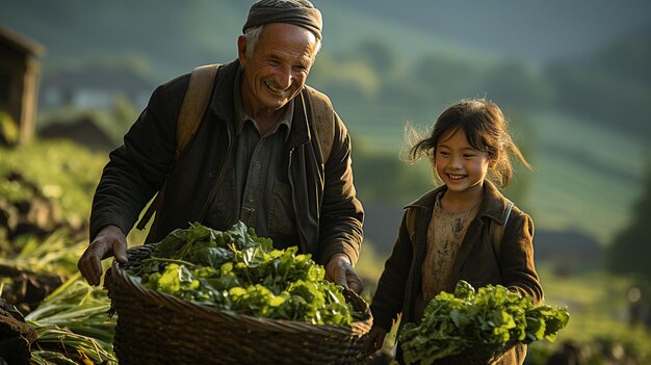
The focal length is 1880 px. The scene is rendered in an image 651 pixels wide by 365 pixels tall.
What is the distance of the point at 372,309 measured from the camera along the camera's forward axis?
825 centimetres

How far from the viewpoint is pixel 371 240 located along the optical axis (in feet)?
230

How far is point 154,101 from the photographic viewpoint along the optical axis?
873 centimetres

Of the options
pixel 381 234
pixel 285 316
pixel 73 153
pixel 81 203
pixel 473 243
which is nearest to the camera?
pixel 285 316

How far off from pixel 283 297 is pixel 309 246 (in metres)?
2.51

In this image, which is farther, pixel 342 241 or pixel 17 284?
pixel 17 284

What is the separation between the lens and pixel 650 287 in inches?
2581

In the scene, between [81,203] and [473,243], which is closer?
[473,243]

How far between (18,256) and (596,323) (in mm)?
31409

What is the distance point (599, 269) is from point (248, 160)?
6821 centimetres

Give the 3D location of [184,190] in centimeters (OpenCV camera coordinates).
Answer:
(-65, 4, 862)

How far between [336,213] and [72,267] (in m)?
4.89

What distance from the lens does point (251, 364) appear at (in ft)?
20.1

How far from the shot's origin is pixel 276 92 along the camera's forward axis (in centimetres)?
827

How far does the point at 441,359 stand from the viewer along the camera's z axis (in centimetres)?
661

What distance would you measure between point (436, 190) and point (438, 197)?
5 centimetres

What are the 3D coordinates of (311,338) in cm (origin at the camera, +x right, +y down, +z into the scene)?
(-5, 51, 612)

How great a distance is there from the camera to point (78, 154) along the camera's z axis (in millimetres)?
40094

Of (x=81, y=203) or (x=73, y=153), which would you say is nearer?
(x=81, y=203)

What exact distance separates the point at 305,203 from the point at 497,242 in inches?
52.2

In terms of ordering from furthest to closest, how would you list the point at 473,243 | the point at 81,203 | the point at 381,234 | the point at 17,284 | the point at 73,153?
the point at 381,234 → the point at 73,153 → the point at 81,203 → the point at 17,284 → the point at 473,243

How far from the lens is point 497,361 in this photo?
24.1ft

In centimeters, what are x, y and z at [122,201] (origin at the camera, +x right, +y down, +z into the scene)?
(-90, 8, 835)
